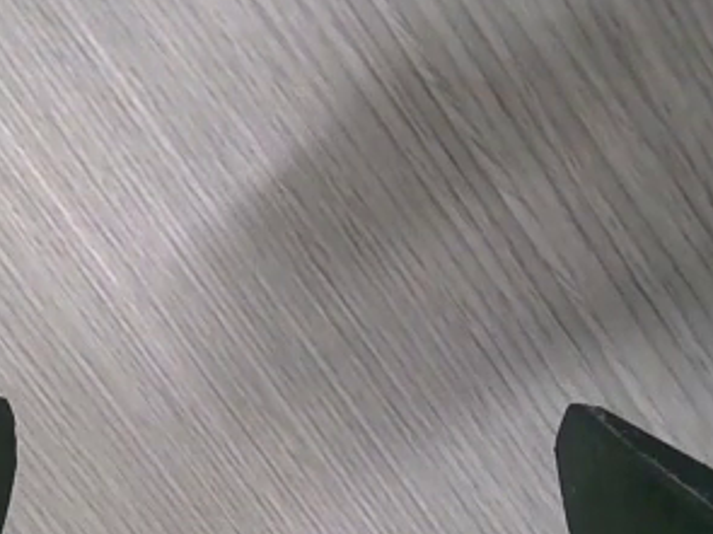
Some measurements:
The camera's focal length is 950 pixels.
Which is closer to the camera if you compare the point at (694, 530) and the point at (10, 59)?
The point at (694, 530).
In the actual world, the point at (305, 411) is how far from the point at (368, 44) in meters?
0.081 meters.
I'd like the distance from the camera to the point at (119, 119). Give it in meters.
0.198 meters.
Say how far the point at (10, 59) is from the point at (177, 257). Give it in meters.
0.055 meters.
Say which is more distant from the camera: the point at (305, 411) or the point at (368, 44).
The point at (305, 411).
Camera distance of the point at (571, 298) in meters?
0.190 meters.
